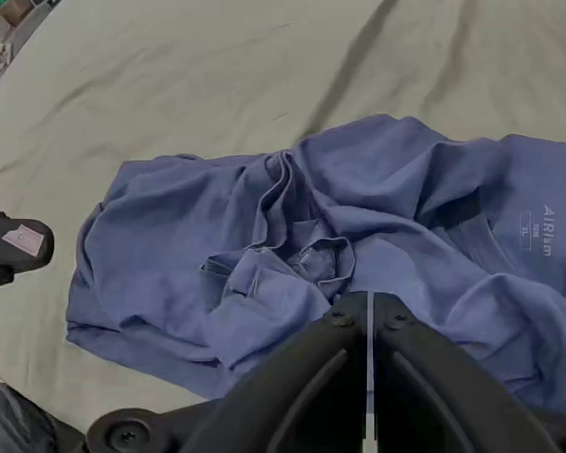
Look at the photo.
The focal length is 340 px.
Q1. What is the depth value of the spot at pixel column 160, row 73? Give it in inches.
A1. 16.2 in.

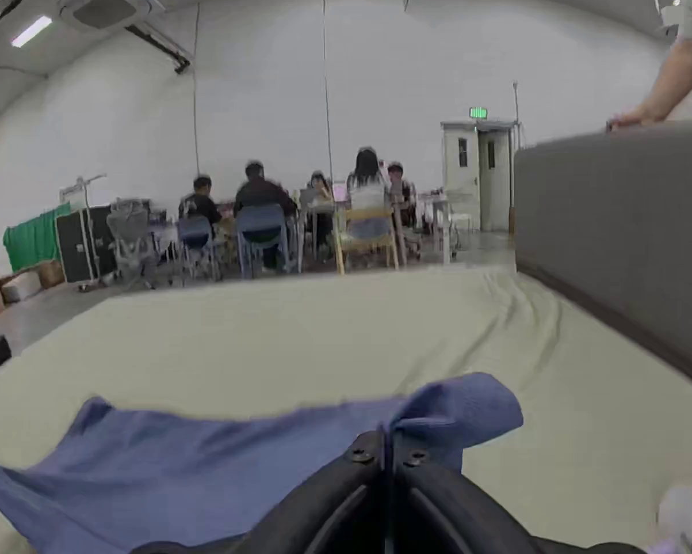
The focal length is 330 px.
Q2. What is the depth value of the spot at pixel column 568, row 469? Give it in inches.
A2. 11.7 in.

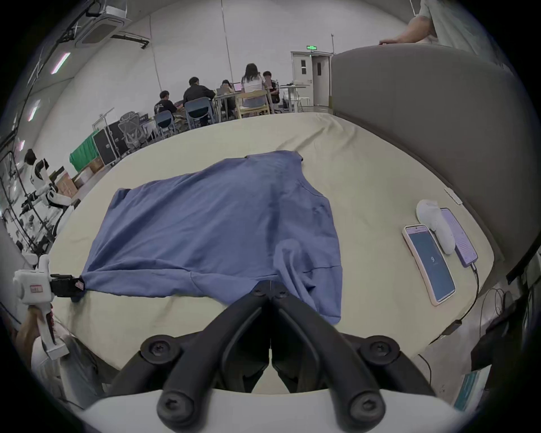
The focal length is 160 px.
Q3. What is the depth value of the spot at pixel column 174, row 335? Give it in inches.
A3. 6.1 in.

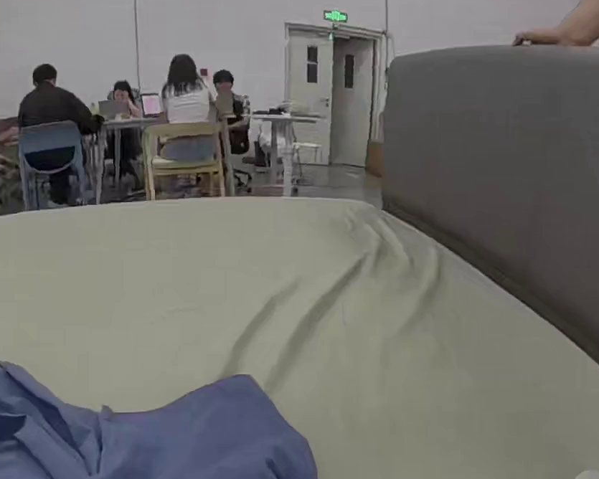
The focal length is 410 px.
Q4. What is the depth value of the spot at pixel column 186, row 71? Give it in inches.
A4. 107.1 in.

